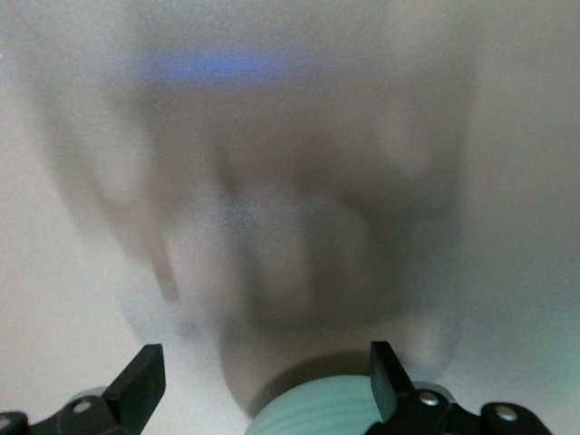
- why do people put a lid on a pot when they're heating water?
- it keeps the heat and steam in, so the water boils faster.
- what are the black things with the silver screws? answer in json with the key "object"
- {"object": "gripper fingers"}
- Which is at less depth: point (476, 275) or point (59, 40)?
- Point (59, 40)
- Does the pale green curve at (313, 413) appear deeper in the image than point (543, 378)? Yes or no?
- No
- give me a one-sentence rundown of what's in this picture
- a robot gripper's two fingers poke in from the bottom on either side of a rounded pale green thing, in front of a plain greyish surface with blurry shadows and a faint blue streak of light.
